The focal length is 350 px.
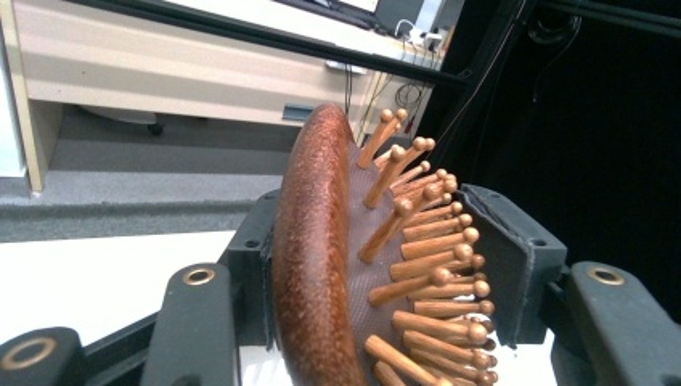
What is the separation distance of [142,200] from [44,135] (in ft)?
1.22

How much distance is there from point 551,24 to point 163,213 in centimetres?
149.3

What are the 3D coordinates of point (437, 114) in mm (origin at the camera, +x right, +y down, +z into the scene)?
(364, -295, 1315)

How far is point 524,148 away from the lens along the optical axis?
1313mm

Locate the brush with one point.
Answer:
[313, 242]

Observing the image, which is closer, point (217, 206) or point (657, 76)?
point (657, 76)

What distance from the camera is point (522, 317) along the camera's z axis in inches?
2.99

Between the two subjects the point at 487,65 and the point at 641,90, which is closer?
the point at 641,90

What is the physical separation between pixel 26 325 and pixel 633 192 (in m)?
1.33

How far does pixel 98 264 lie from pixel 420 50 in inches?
57.22

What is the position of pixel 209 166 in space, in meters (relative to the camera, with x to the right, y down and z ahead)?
(-0.591, -0.120, 1.562)

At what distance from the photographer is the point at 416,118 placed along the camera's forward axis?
5.408 ft

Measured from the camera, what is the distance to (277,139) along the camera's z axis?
79.38 inches

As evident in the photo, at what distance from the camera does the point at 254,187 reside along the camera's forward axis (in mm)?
1540

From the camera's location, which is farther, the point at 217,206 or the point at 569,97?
the point at 217,206

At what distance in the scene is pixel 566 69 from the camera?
117.4 cm

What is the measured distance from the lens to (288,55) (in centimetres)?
123.0

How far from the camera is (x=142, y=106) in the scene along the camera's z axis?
1147 mm
